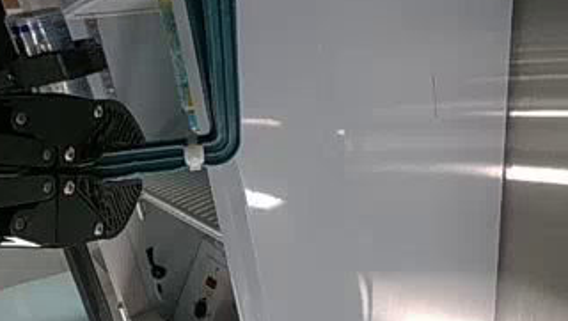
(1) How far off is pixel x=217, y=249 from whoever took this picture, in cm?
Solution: Roughly 71.8 centimetres.
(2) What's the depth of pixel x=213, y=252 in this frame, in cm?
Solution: Roughly 71.8 centimetres.
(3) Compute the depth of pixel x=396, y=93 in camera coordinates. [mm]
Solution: Roughly 388 millimetres.
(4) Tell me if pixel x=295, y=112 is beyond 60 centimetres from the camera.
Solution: No.
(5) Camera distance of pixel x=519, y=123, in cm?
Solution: Roughly 60.6 centimetres.
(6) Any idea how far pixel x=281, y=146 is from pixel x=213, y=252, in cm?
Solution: Roughly 48.0 centimetres.
